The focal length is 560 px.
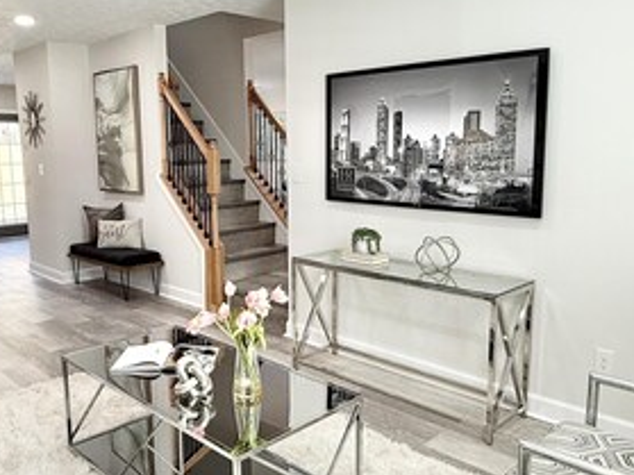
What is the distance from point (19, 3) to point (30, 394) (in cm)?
275

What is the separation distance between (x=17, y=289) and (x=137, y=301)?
146 centimetres

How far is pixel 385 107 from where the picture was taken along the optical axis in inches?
129

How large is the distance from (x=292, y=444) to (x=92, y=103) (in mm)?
4455

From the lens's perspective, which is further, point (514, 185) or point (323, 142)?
point (323, 142)

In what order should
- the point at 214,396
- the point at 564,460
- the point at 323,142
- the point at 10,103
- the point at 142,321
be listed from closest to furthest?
the point at 564,460
the point at 214,396
the point at 323,142
the point at 142,321
the point at 10,103

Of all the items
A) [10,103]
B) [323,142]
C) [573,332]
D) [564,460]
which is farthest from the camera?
[10,103]

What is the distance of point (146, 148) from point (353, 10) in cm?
267

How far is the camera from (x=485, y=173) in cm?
297

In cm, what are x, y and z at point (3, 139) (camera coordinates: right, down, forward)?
(-511, -162, 872)

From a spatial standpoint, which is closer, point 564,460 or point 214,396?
point 564,460

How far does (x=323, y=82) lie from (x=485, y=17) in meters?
1.12

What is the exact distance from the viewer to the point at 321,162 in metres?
3.74

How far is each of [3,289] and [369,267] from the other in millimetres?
4232

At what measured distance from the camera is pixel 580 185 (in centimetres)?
269

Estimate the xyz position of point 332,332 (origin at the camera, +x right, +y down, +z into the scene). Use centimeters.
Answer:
(9, 62, 387)

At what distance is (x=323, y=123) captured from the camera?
144 inches

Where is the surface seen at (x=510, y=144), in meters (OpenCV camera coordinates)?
(0.97, -0.49, 2.84)

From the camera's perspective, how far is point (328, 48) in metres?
3.52

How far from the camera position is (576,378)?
285cm

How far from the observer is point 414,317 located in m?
3.48

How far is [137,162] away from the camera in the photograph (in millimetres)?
5258

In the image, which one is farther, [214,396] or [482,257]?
[482,257]
